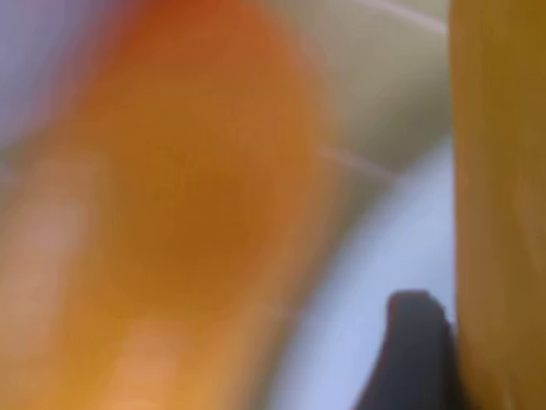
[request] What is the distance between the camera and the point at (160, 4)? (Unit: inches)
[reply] About 10.9 inches
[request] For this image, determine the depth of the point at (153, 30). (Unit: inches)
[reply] About 10.8 inches
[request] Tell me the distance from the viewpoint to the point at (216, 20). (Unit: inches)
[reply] About 10.7 inches
